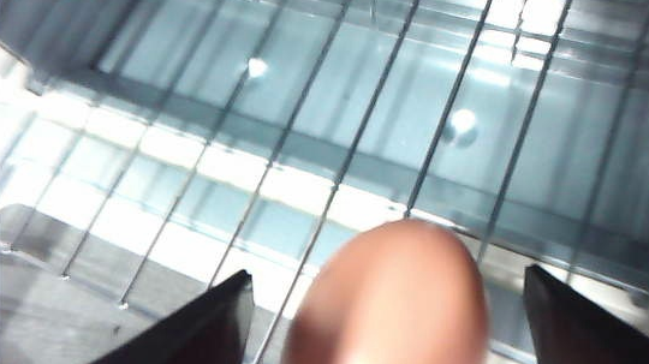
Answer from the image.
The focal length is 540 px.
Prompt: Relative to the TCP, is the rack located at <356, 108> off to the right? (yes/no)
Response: no

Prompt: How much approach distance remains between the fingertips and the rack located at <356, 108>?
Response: roughly 12.3 cm

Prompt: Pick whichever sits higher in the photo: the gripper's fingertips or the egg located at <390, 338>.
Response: the gripper's fingertips

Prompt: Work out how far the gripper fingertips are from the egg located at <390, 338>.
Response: roughly 1.6 cm

